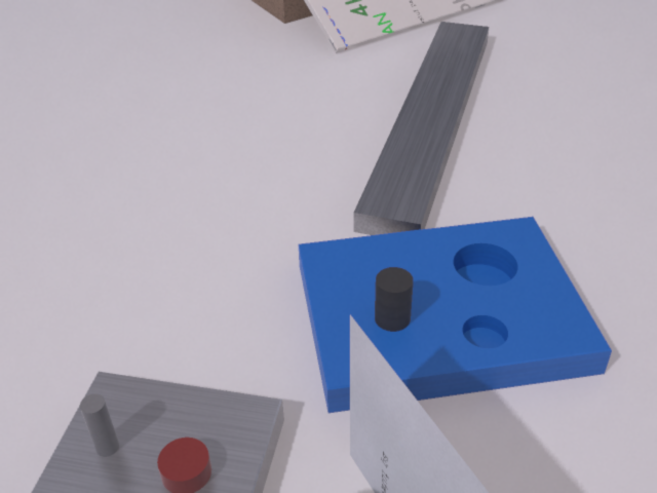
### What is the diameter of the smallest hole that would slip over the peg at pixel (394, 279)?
around 1.2 centimeters

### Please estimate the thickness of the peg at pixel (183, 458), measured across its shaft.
around 1.4 centimeters

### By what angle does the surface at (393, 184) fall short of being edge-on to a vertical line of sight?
around 90°

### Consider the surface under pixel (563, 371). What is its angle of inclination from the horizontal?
around 90°

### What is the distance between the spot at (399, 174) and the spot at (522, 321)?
around 9.6 centimeters

